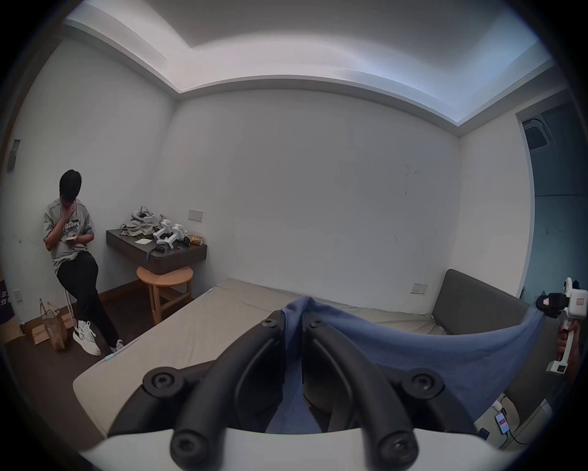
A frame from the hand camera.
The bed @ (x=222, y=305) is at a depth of 1.039 m.
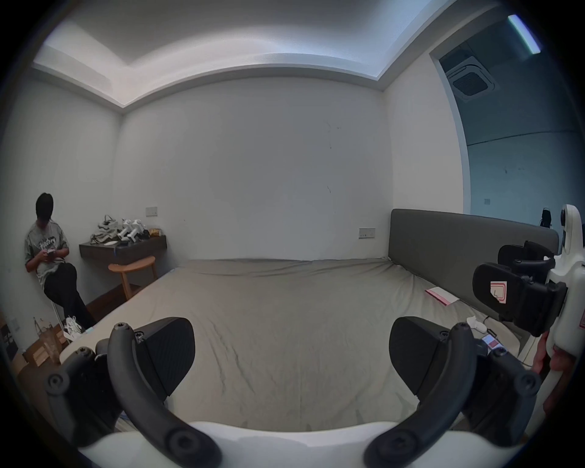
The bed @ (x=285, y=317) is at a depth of 0.747 m.
